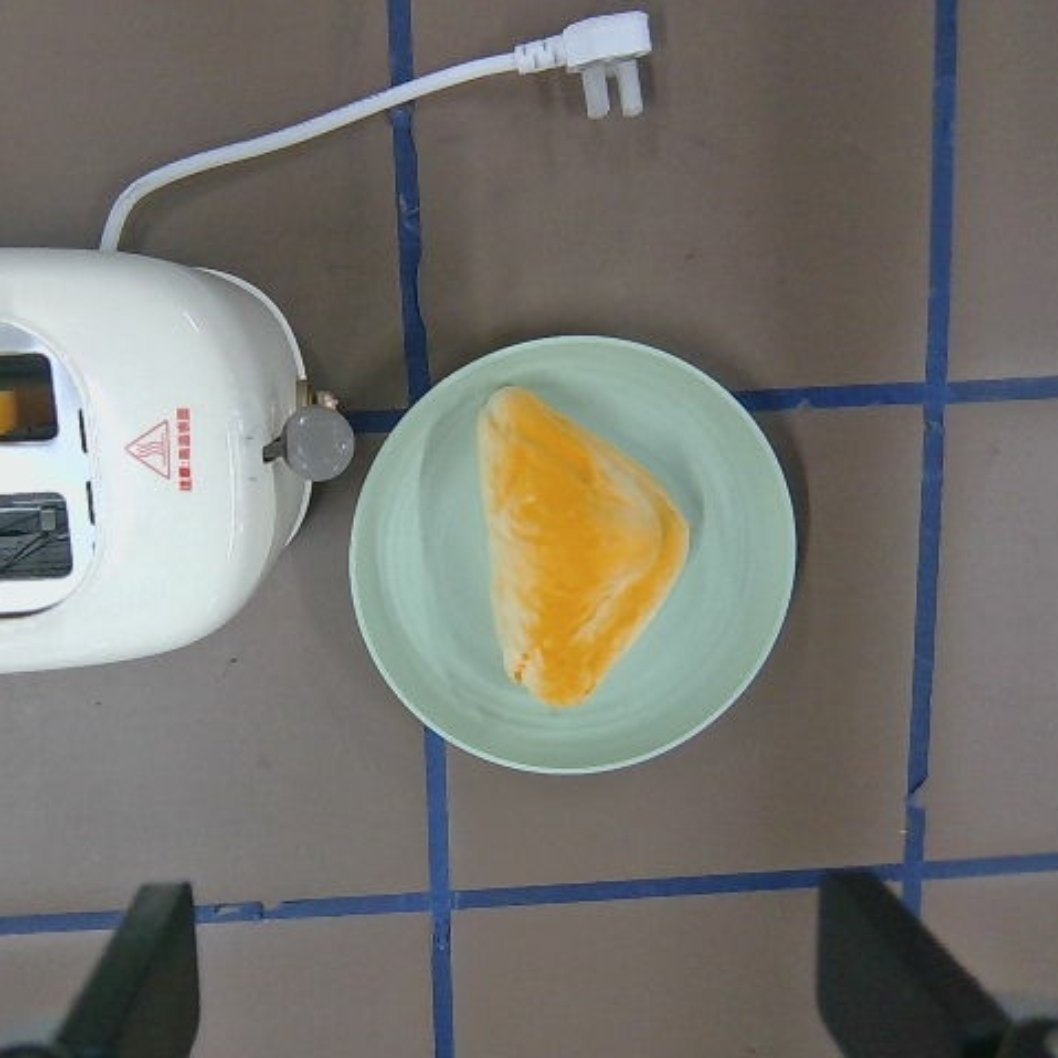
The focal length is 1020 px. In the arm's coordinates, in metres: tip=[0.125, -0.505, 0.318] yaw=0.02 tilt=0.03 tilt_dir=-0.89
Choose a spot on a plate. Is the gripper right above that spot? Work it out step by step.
Plate: at (416, 533)
Where the gripper would land: (438, 572)
Error right in the image ≈ -0.010 m
Error up in the image ≈ 0.019 m
Image right, in the arm's axes = (cos(yaw), sin(yaw)) = (cos(0.02), sin(0.02)) = (1.000, 0.020)
Image up, in the arm's axes = (-sin(yaw), cos(yaw)) = (-0.020, 1.000)
Move = error right · image right + error up · image up = -0.010 · (1.000, 0.020) + 0.019 · (-0.020, 1.000) = (-0.010, 0.019) m
New position = tip + move = (0.125, -0.505) + (-0.010, 0.019) = (0.115, -0.486) m
Distance to move = √((-0.010)² + 0.019²) = 0.021 m
Lined up (within 0.02 m)? 0.021 ≥ 0.02, so no
